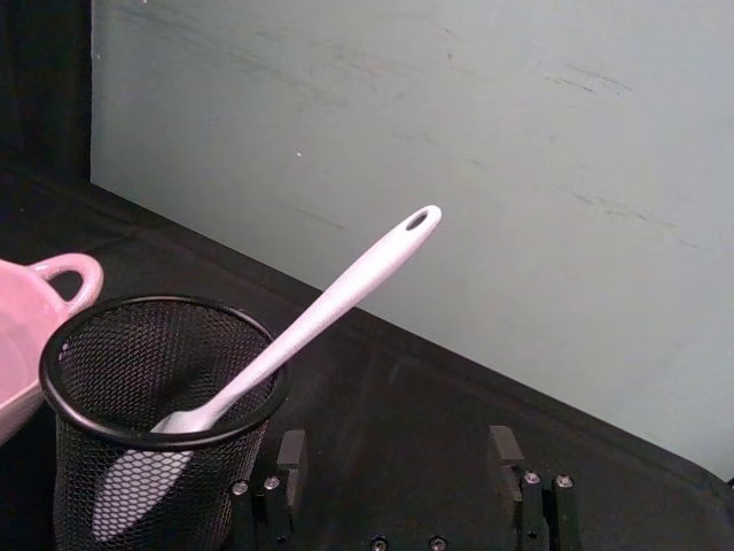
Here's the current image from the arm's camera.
the handle at column 401, row 241 z-depth - 18.2 cm
the handle at column 401, row 241_width - 1.2 cm
max dimension of the handle at column 401, row 241 - 12.9 cm
